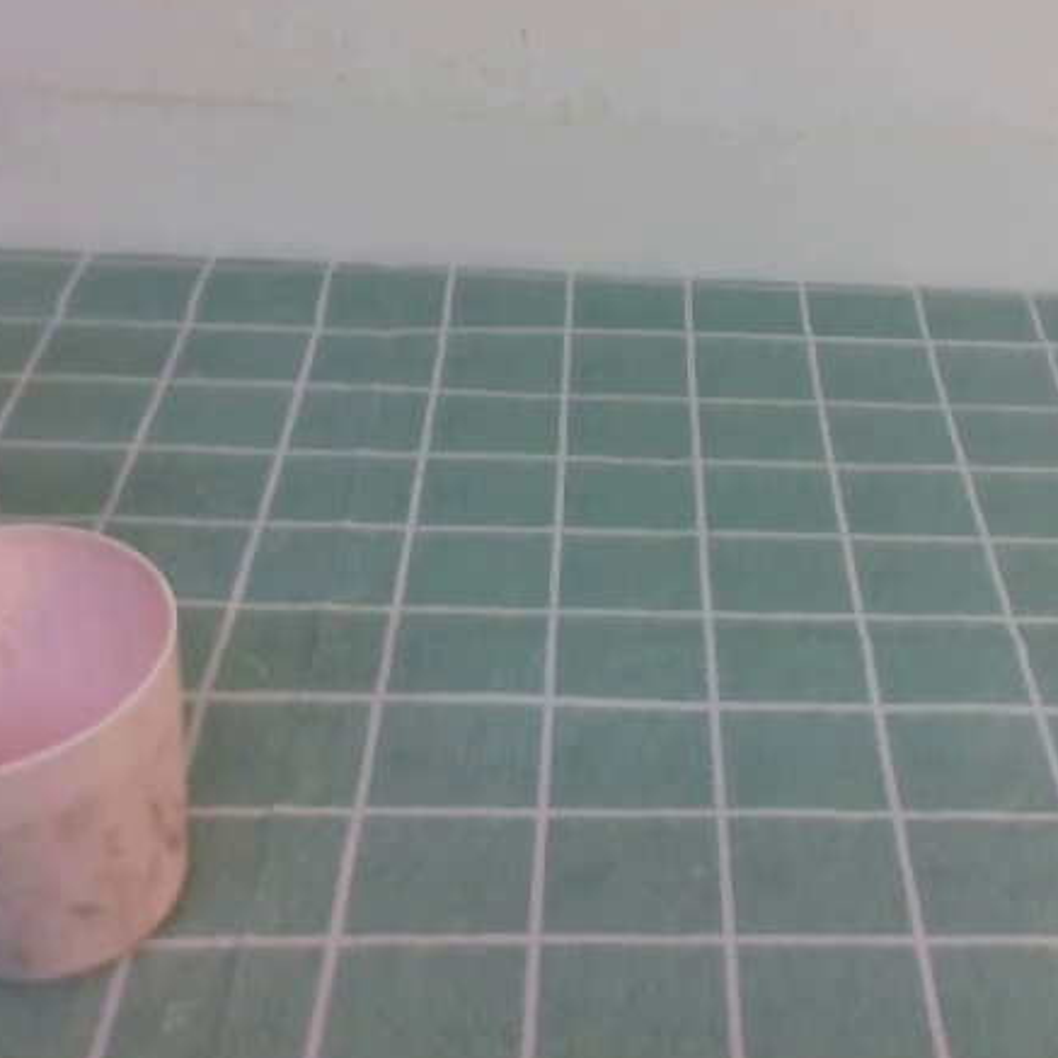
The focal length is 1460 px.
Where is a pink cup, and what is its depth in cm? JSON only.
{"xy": [49, 754], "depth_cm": 26.8}
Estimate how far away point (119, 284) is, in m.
0.525
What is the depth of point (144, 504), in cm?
43.7
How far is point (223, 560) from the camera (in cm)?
42.1
